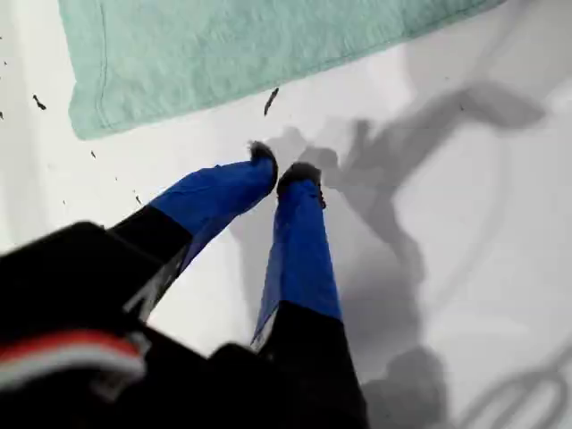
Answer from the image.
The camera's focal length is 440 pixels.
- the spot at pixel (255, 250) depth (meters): 0.211
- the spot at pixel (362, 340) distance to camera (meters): 0.199
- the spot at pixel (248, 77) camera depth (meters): 0.189
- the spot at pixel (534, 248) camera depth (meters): 0.158
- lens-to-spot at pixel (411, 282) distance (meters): 0.183
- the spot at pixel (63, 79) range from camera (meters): 0.233
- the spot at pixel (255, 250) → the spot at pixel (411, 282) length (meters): 0.073
